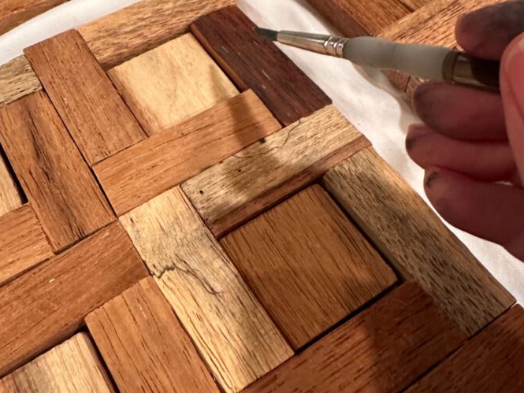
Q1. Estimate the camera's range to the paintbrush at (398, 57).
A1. About 28.0 centimetres

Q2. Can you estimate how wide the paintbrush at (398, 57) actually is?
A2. About 0.8 centimetres

